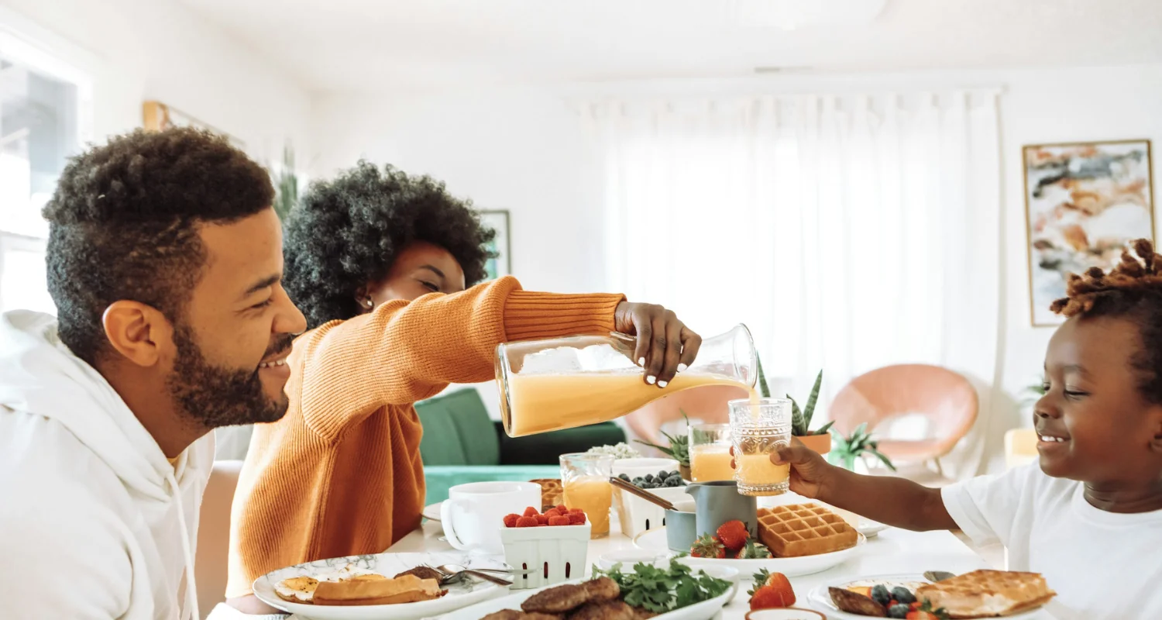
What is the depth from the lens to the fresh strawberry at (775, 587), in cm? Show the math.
Opposite edges: (749, 592), (793, 592)
True span across the view ≈ 4.9 cm
Span in pixels = 793 - 749 = 44 px
Focal length ≈ 910 px
Depth = focal length * true span / span in pixels = 910 * 4.9 / 44 = 101.3 cm
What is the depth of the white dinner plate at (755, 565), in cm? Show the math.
Opposite edges: (634, 544), (860, 552)
True span across the view ≈ 29.6 cm
Span in pixels = sqrt((860 - 634)^2 + (552 - 544)^2) = 226 px
Depth = focal length * true span / span in pixels = 910 * 29.6 / 226 = 119.2 cm
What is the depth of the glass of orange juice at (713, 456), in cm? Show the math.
Opposite edges: (710, 423), (710, 481)
True span across the view ≈ 9.7 cm
Span in pixels = 481 - 423 = 58 px
Depth = focal length * true span / span in pixels = 910 * 9.7 / 58 = 152.2 cm
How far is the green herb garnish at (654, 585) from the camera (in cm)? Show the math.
Opposite edges: (592, 570), (733, 584)
True span across the view ≈ 14.9 cm
Span in pixels = sqrt((733 - 592)^2 + (584 - 570)^2) = 142 px
Depth = focal length * true span / span in pixels = 910 * 14.9 / 142 = 95.5 cm
